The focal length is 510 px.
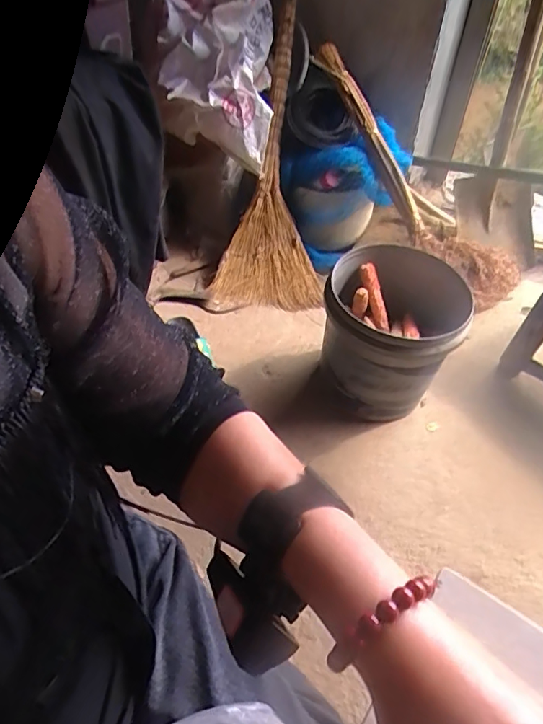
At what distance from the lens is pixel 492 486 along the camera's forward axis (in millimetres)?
994

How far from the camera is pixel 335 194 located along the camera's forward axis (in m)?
1.23

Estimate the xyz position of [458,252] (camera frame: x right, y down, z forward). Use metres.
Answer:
(0.466, -0.271, 1.260)

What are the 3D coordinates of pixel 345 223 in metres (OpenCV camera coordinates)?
(0.186, -0.344, 1.269)

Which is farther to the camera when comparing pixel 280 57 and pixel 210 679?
pixel 280 57

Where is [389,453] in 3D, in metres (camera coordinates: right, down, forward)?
(0.239, 0.185, 1.016)

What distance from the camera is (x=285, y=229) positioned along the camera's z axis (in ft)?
4.08

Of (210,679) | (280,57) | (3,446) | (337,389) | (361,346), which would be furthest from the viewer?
(280,57)

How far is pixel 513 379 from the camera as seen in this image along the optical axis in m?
1.16

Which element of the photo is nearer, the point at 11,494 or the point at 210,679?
the point at 11,494

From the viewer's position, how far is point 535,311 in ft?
3.60

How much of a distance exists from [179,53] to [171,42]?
30 millimetres

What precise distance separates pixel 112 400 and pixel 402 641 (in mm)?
190

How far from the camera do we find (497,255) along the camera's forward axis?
4.211 feet

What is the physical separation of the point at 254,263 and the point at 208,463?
3.274 ft

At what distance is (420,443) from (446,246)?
1.610ft

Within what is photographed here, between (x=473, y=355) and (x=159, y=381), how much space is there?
41.89 inches

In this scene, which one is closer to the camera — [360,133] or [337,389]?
[337,389]

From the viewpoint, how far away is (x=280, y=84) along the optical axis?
1.18 m

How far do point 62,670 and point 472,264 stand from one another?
1.24 metres

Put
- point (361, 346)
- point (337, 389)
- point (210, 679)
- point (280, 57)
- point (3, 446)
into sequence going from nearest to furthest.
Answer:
point (3, 446)
point (210, 679)
point (361, 346)
point (337, 389)
point (280, 57)

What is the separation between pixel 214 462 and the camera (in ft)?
1.00

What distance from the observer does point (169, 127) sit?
1.16m
